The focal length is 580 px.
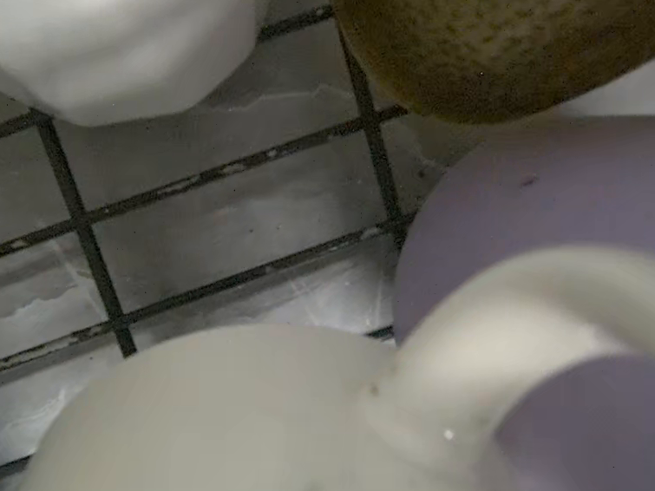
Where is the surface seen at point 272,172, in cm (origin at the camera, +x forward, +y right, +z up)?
(17.0, -1.7, 1.9)

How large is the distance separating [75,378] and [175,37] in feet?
0.364

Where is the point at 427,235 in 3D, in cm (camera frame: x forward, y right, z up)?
(13.9, 2.2, 0.2)

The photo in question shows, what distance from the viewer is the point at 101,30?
0.079 m

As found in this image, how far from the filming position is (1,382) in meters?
0.162

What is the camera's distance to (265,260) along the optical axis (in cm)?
17.1

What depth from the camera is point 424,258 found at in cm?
13.6

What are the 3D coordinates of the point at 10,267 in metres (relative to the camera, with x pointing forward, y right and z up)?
(0.161, -0.092, -0.006)

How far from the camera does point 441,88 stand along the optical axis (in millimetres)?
129

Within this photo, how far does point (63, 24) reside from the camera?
0.241 feet

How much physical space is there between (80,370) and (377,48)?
118mm

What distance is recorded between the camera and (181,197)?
167mm

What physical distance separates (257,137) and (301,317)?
0.168 feet

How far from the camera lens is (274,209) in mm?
171

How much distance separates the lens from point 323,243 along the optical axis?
0.170 meters
